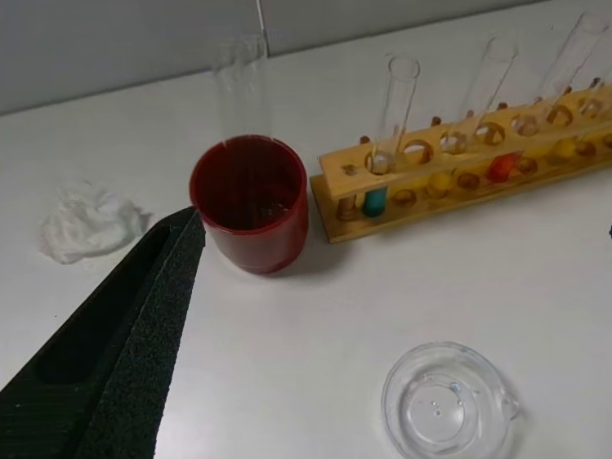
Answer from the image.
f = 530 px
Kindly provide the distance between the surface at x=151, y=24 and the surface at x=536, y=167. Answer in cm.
36.7 cm or so.
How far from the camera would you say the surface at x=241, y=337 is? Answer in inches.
It's about 16.7 in away.
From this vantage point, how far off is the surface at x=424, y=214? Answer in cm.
Roughly 44.5 cm from the viewpoint.
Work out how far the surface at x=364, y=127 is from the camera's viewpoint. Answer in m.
It's roughly 0.506 m from the lens.
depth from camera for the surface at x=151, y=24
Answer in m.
The surface at x=151, y=24 sits about 0.488 m away.
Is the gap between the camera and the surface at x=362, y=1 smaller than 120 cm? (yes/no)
yes
